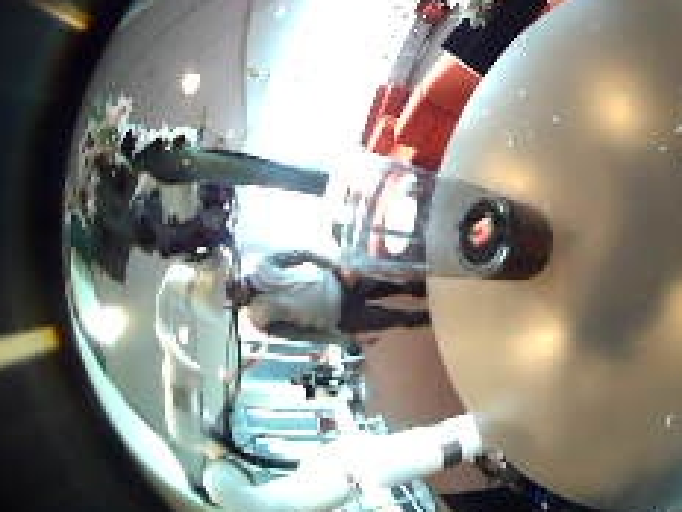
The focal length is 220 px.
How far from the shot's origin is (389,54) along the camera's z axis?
3.89 meters

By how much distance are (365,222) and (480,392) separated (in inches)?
14.89

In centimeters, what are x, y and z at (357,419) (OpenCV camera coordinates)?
(-2.9, 368.5, 468.0)

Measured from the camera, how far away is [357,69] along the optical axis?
4157 millimetres

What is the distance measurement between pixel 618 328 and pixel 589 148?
23.2 centimetres

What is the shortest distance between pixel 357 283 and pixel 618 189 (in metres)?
1.43

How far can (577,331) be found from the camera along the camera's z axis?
0.15 meters

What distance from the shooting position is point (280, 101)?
178.37 inches

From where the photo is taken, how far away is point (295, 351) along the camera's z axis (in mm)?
5385

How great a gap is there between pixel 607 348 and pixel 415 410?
2.76 m

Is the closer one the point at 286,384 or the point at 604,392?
the point at 604,392

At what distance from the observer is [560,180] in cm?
17.8

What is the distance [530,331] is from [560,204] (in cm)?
19.0

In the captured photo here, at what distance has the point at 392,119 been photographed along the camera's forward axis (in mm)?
2274

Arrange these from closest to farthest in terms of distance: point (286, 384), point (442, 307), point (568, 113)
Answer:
point (568, 113), point (442, 307), point (286, 384)

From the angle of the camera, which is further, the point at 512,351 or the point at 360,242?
the point at 512,351

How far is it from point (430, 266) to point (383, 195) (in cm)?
8.5

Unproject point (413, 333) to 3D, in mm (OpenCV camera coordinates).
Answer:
(752, 910, 2423)

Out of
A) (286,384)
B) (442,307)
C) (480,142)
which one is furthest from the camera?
(286,384)

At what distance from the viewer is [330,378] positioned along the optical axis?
5260 mm

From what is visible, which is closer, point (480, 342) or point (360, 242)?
point (360, 242)

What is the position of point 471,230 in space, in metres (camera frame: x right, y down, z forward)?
(0.126, -0.024, 0.192)

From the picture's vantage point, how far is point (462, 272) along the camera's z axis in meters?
0.21
